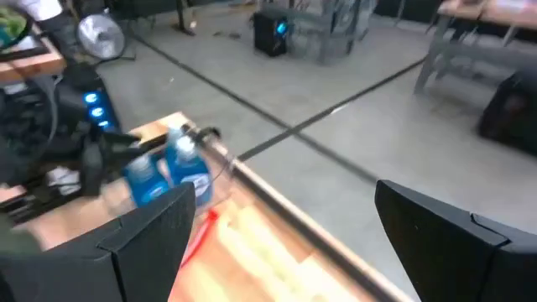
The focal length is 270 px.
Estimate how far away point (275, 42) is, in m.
3.425
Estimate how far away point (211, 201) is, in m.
0.614
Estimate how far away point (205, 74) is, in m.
3.184
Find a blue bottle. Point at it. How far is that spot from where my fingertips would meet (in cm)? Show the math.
Where the fingertips would meet: pixel (293, 194), depth ≈ 10.9 cm
Blue bottle: pixel (146, 180), depth ≈ 50.2 cm
Forward = object depth - fingertip depth = 50.2 - 10.9 = 39.3 cm
Right of the fingertips ≈ -23.2 cm
Down from the fingertips ≈ 4.1 cm
Straight-line distance = √(forward² + right² + down²) = √(39.3² + (-23.2)² + 4.1²) = 45.8 cm
